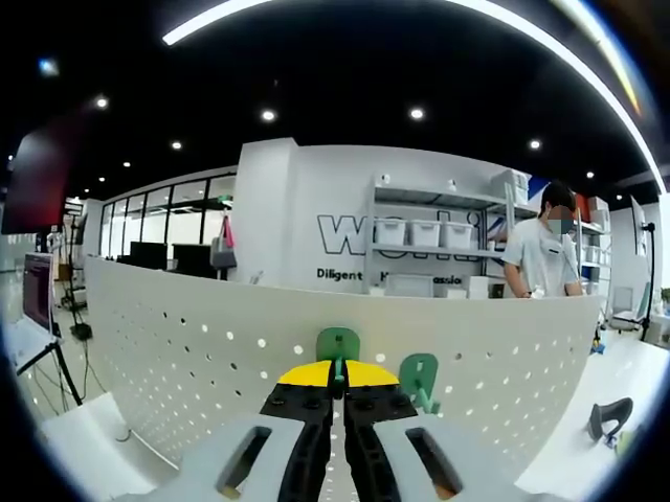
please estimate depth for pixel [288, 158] Approx. 7.9 feet.
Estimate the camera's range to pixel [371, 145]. Approx. 8.4 feet.
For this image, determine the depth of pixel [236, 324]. Approx. 0.4 feet.
